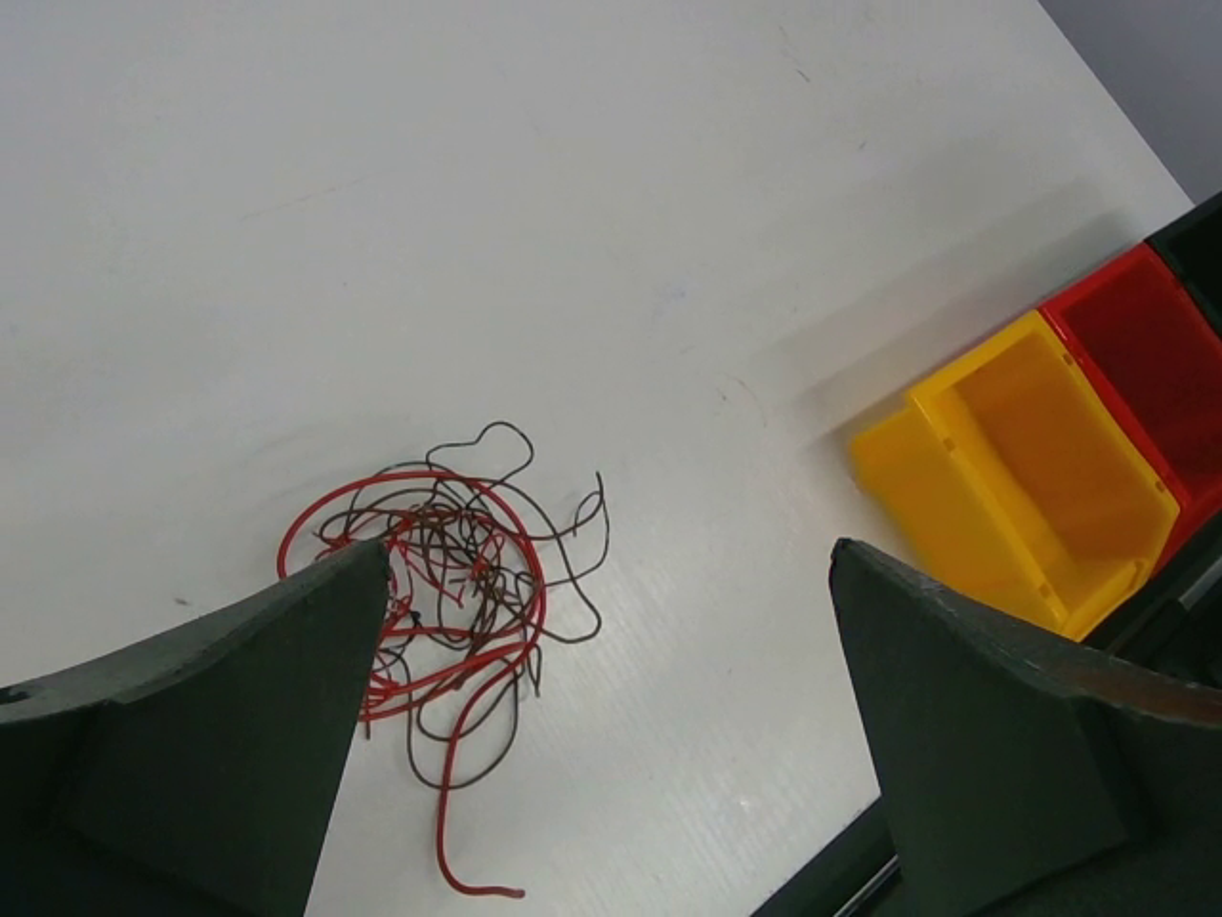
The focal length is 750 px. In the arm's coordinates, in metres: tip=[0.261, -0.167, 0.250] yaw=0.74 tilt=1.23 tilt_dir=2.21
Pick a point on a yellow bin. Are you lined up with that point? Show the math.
Yellow bin: pixel (1028, 505)
Going straight down, the gripper lands at: (488, 652)
Error right in the image ≈ 0.350 m
Error up in the image ≈ 0.106 m
Image right, in the arm's axes = (cos(yaw), sin(yaw)) = (cos(0.74), sin(0.74)) = (0.738, 0.674)
Image up, in the arm's axes = (-sin(yaw), cos(yaw)) = (-0.674, 0.738)
Move = error right × image right + error up × image up = 0.350 × (0.738, 0.674) + 0.106 × (-0.674, 0.738) = (0.187, 0.314) m
Target = tip + move = (0.261, -0.167) + (0.187, 0.314) = (0.448, 0.147) m
Length of the move = √(0.187² + 0.314²) = 0.365 m
Lined up (within 0.02 m)? 0.365 ≥ 0.02, so no
